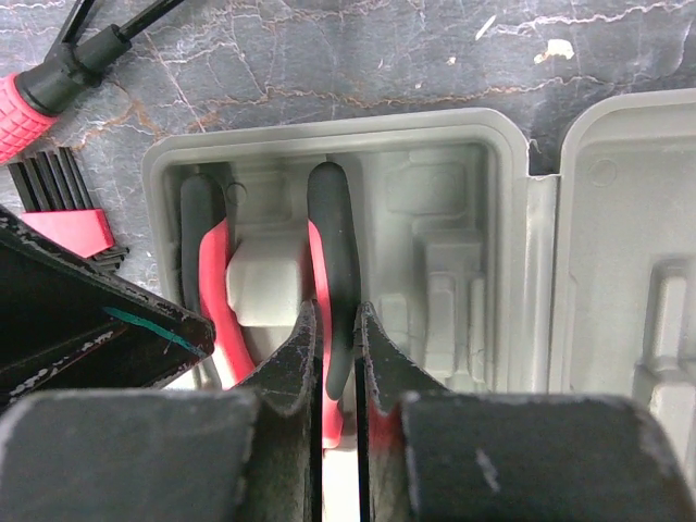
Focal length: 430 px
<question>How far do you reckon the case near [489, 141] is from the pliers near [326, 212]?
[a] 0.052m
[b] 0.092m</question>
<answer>a</answer>
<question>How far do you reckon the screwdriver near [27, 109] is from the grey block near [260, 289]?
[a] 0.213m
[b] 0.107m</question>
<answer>b</answer>
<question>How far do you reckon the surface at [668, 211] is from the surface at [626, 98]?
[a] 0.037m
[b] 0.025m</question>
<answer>a</answer>
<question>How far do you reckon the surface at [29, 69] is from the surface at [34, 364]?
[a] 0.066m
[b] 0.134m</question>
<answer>b</answer>
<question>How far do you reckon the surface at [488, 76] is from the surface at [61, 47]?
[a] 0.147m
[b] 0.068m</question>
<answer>a</answer>
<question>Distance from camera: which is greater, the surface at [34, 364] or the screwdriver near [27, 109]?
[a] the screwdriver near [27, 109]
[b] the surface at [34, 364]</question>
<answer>a</answer>
